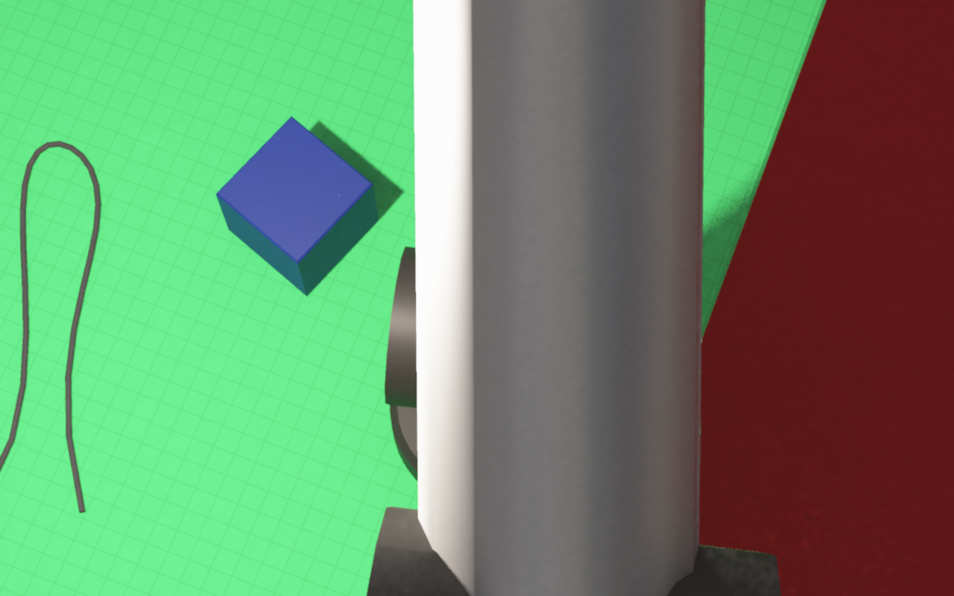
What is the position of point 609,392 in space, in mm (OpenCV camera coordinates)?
(24, 17, 371)

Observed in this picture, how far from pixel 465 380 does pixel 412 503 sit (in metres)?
0.674

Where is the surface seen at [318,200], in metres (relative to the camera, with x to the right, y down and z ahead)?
(-0.080, -0.049, 1.033)

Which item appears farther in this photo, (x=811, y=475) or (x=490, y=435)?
(x=811, y=475)

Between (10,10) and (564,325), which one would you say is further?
(10,10)

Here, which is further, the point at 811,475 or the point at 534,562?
the point at 811,475

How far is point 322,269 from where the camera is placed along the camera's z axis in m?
1.065

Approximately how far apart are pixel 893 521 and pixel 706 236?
38.08 inches

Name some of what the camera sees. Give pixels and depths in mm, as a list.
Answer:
- cube (299, 205): 1032 mm

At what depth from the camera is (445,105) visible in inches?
14.70

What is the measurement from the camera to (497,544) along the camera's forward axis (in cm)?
37.8

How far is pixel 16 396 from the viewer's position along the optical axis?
1.062 meters

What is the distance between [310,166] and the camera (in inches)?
40.89

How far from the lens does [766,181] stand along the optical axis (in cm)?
208.3

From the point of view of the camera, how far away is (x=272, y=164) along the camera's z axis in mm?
1039

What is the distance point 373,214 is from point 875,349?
1060 mm

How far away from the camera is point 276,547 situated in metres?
1.038

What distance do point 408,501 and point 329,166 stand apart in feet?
0.574
